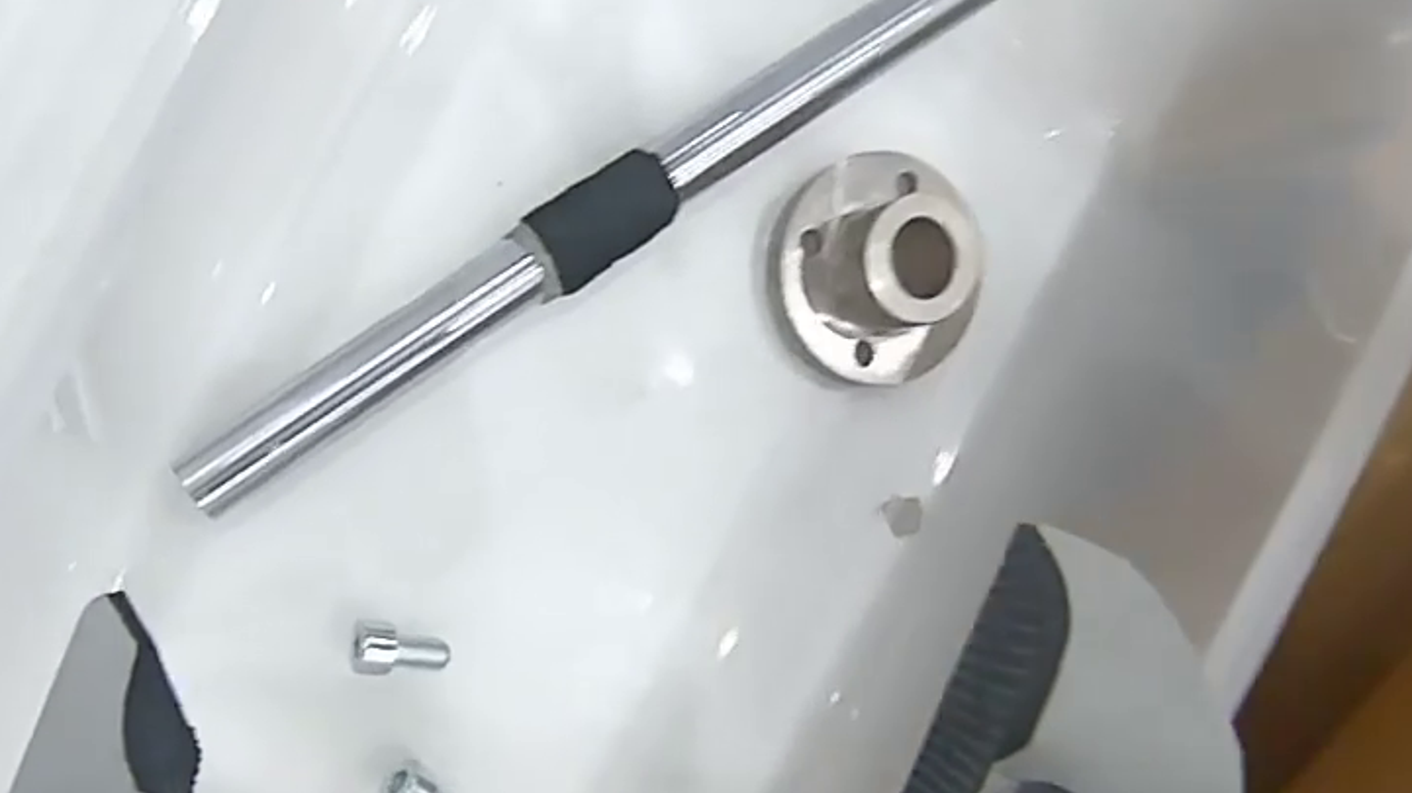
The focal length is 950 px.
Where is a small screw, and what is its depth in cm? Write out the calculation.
Location: (380, 651)
Opposite edges: (351, 648), (449, 648)
Span in the image = 449 - 351 = 98 px
Physical span ≈ 2.2 cm
Distance from the camera = focal length · physical span / span in the image = 950 · 2.2 / 98 = 21.3 cm
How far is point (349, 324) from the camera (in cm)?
21.5
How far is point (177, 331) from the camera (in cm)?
20.3
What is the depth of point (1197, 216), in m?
0.21
